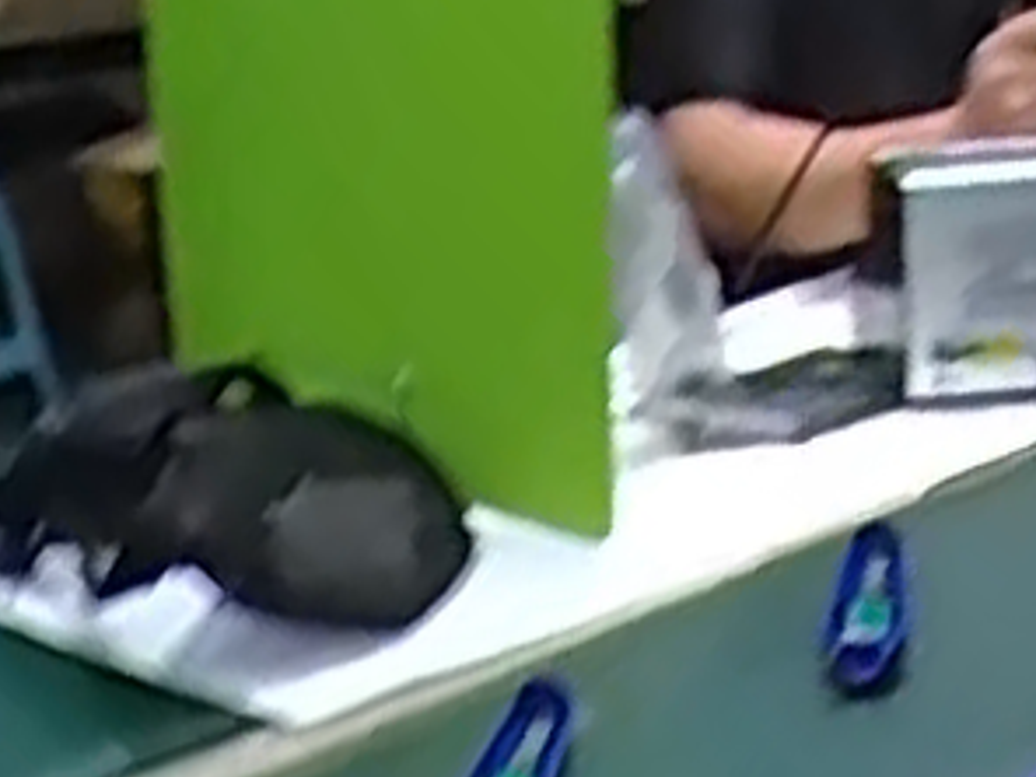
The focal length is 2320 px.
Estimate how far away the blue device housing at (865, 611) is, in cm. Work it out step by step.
Edge pixels: (884, 520), (856, 701)
Real span: about 9.1 cm
Apparent span = sqrt((884 - 856)^2 + (701 - 520)^2) = 183 px
Depth = focal length * real span / apparent span = 2320 * 9.1 / 183 = 115.4 cm
